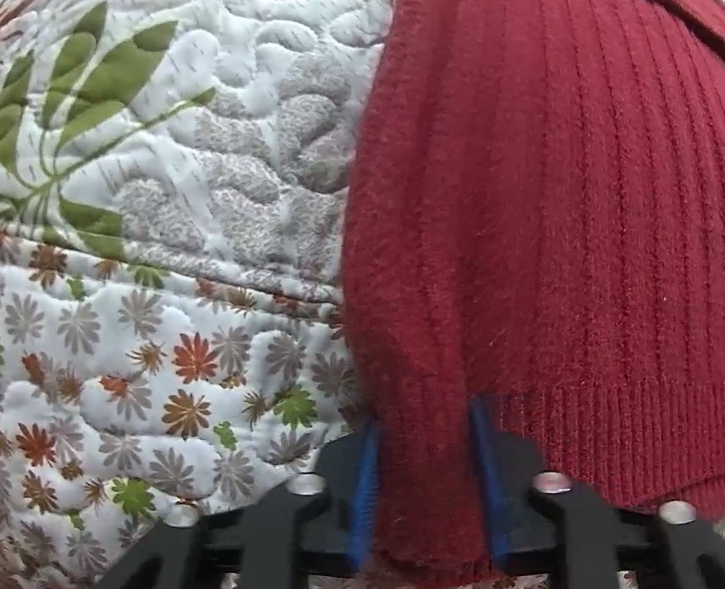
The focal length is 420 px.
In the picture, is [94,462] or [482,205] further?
[482,205]

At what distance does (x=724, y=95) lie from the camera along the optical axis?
0.198 meters

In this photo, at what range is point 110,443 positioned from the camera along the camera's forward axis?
0.321ft

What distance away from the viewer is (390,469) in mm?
109

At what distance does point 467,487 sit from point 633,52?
0.247 meters

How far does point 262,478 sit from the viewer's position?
4.40 inches

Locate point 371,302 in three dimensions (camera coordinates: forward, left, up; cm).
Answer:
(11.4, -0.2, -0.2)

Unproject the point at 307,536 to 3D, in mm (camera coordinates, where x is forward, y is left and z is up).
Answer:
(68, 12, -44)

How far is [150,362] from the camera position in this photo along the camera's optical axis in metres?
0.106

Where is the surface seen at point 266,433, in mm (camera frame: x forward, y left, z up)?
(116, 29, -40)

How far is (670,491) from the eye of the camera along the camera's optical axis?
0.127 meters

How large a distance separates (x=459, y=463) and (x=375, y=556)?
4.1 centimetres

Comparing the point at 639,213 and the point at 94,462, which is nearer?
the point at 94,462

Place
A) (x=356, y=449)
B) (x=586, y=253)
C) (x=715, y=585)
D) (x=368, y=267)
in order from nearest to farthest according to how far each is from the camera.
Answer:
(x=715, y=585), (x=356, y=449), (x=368, y=267), (x=586, y=253)

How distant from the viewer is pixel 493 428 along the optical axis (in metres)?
0.099

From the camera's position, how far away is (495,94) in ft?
0.470

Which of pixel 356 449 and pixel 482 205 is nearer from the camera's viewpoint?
pixel 356 449

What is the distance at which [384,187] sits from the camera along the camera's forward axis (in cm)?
12.3

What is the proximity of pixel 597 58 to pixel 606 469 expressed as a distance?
196 mm

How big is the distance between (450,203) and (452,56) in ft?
0.212

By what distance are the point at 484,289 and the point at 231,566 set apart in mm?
106

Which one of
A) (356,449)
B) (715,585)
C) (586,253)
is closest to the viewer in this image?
(715,585)

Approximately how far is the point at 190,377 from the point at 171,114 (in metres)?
0.082
